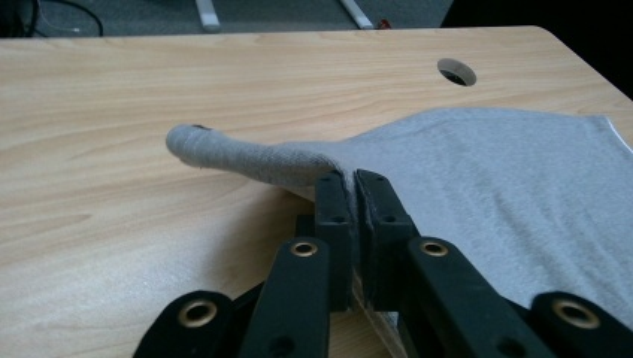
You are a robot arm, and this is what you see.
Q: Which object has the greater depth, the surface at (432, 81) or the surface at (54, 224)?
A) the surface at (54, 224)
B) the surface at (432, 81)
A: B
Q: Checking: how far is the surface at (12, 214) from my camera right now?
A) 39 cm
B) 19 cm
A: B
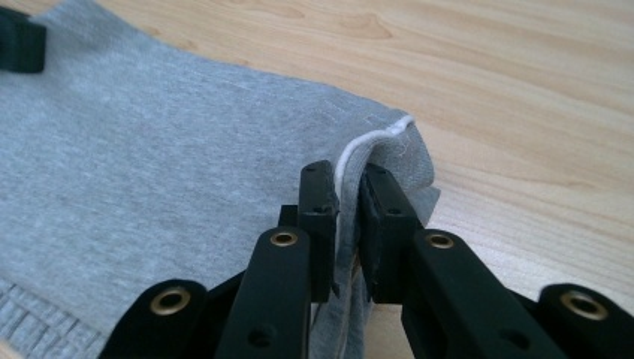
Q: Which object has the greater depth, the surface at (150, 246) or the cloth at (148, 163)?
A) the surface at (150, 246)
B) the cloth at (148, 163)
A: B
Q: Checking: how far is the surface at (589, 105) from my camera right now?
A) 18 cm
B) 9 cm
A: A
